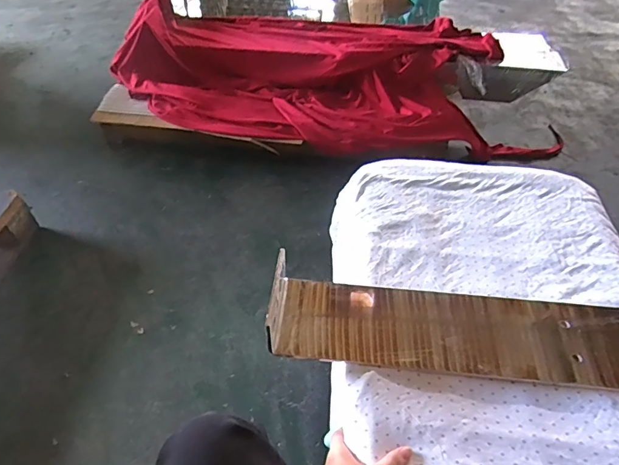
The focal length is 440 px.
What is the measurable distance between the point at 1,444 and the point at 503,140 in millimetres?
1654

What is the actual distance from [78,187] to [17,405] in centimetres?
70.5

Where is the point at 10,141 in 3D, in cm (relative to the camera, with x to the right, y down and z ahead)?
(-108.0, -32.7, 153.1)

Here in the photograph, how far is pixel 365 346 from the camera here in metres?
0.580

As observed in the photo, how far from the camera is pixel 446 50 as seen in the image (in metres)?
1.407

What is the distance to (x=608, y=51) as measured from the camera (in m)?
1.938

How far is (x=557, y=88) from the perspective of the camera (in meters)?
1.751

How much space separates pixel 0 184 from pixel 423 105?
1.361m

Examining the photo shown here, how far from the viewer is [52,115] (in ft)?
5.382

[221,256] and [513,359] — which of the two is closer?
[513,359]

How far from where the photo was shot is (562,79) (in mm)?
1836

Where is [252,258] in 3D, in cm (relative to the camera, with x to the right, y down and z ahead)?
(-15.5, 7.1, 116.5)

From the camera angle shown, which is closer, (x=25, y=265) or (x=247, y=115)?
(x=25, y=265)

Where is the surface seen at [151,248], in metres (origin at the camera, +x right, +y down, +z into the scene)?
(-0.439, 0.045, 1.188)

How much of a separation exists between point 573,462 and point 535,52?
1343 millimetres

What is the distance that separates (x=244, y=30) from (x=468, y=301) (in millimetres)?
1316

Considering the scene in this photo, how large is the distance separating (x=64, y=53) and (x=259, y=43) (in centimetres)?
109.6

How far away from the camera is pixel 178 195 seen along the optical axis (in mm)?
1335

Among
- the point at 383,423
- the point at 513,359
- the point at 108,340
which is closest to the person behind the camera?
the point at 383,423

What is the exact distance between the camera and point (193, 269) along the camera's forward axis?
112.9cm

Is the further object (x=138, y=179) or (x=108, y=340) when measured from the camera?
(x=138, y=179)

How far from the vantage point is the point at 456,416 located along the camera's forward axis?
519 mm

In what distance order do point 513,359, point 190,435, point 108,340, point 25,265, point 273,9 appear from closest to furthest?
point 190,435 → point 513,359 → point 108,340 → point 25,265 → point 273,9
